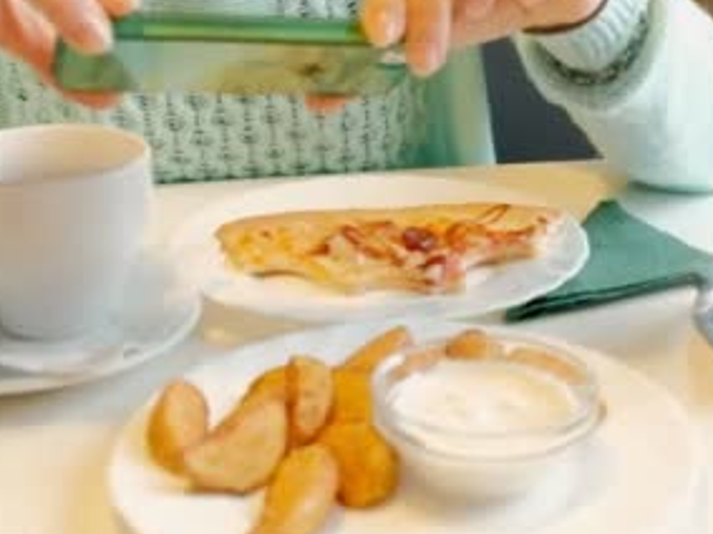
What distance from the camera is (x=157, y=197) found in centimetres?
102

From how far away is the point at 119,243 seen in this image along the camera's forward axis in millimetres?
755

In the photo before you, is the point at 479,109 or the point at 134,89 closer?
the point at 134,89

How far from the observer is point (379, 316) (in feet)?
2.59

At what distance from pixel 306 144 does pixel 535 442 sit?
63 centimetres

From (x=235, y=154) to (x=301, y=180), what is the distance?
0.16 metres

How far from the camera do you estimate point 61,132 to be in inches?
32.2

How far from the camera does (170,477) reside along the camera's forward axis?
2.04ft

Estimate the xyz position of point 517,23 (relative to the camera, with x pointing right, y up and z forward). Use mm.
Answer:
(101, 153, 888)

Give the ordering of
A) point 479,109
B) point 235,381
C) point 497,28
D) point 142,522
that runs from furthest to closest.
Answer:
point 479,109
point 497,28
point 235,381
point 142,522

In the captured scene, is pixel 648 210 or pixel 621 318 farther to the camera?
pixel 648 210

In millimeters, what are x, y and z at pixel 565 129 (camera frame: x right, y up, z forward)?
(252, 166, 1701)

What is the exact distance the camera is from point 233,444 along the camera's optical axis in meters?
0.62

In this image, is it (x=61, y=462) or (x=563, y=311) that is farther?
(x=563, y=311)

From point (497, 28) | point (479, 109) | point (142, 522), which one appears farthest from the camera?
point (479, 109)

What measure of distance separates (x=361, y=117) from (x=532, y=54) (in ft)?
0.71

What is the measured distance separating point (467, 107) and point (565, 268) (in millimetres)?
421

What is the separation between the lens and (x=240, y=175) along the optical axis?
1.17 metres

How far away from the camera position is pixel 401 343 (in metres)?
0.71

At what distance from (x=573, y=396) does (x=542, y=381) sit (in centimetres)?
2

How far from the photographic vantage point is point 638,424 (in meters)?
0.65

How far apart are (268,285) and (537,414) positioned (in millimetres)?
260

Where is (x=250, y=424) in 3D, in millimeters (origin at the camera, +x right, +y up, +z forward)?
(-46, -69, 633)
